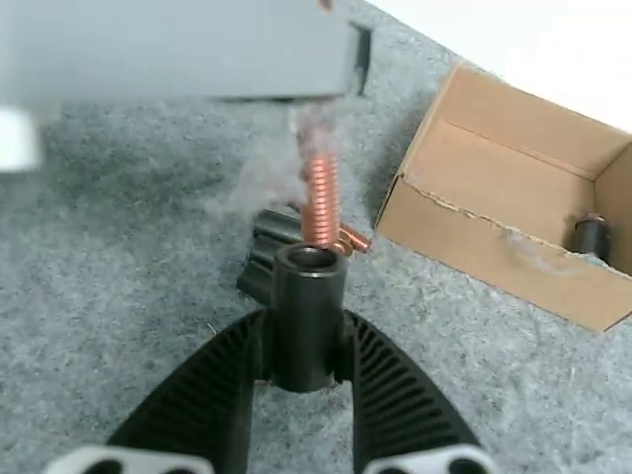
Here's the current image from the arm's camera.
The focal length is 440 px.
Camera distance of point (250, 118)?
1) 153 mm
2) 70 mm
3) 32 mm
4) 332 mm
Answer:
4) 332 mm
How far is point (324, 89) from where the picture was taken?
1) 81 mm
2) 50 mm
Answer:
1) 81 mm
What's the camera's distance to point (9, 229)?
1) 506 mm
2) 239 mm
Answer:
2) 239 mm
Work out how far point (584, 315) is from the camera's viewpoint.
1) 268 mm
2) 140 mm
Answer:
1) 268 mm
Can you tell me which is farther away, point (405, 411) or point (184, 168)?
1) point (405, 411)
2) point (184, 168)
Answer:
2) point (184, 168)
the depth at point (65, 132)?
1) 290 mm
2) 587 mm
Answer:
1) 290 mm
